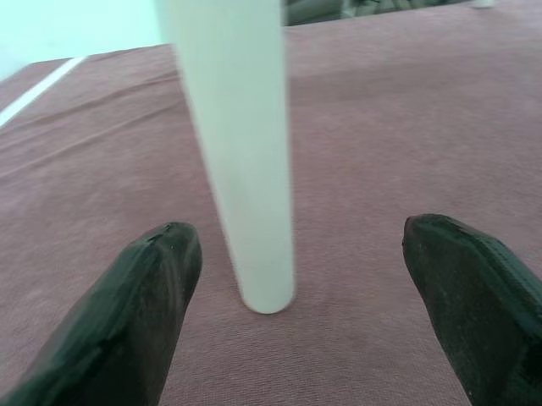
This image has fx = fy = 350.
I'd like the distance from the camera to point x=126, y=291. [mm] 62
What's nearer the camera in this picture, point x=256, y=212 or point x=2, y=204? point x=256, y=212
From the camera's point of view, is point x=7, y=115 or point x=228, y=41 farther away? point x=7, y=115
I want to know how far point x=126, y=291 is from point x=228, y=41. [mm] 70
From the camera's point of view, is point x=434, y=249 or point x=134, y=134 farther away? point x=134, y=134
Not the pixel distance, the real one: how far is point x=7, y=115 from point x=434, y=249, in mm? 559
